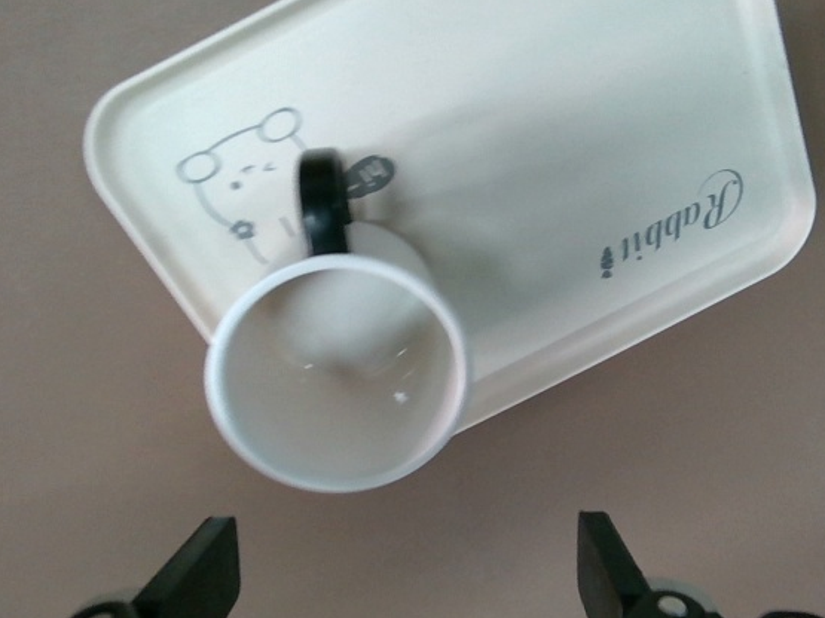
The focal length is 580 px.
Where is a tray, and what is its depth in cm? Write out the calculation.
Position in the image: (590, 140)
Edge pixels: (183, 310), (775, 9)
Apparent size = √((775 - 183)² + (310 - 9)²) = 664 px
Real size ≈ 31.4 cm
Distance from the camera = focal length · real size / apparent size = 580 · 31.4 / 664 = 27.4 cm
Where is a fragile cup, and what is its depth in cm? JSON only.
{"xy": [335, 378], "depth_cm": 29.5}
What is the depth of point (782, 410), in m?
0.36
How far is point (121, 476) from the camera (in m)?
0.30
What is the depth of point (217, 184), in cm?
26.1
